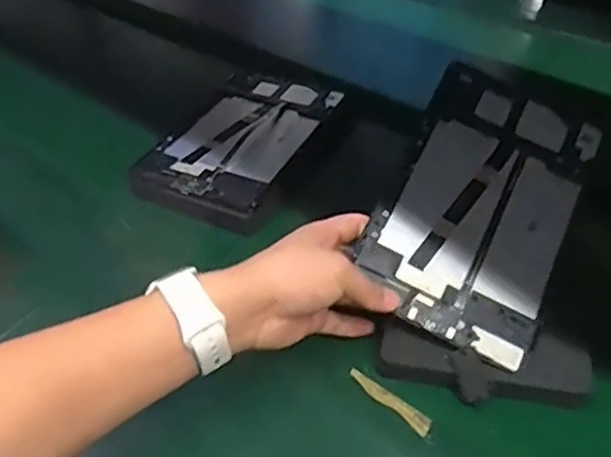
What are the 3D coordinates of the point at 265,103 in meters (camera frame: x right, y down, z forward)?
(-0.048, -0.149, 0.749)

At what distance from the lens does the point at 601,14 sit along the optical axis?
39.85 inches

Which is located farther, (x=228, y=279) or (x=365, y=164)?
(x=365, y=164)

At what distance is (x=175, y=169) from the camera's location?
654mm

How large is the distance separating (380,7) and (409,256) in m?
1.01

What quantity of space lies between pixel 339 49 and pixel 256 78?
0.77m

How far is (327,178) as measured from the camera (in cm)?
71.4

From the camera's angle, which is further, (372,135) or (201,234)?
(372,135)

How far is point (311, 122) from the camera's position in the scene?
0.71 m

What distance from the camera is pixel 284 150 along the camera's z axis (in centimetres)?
68.4

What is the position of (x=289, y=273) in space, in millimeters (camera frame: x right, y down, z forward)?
(-11, 30, 419)

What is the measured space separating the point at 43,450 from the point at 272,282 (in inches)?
6.40

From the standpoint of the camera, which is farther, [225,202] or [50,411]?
[225,202]

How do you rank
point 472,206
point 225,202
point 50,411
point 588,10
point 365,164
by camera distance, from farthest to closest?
1. point 588,10
2. point 365,164
3. point 225,202
4. point 472,206
5. point 50,411

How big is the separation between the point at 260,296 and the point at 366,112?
0.44 m

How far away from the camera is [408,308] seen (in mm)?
473

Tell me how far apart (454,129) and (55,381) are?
0.36 meters

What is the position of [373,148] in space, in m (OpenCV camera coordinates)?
(0.087, -0.102, 0.800)

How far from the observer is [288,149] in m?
0.68

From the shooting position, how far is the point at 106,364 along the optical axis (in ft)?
1.21

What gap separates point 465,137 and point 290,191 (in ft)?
0.66

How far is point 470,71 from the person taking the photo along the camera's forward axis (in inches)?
21.74

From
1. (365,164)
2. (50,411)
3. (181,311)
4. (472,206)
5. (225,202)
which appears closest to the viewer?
(50,411)
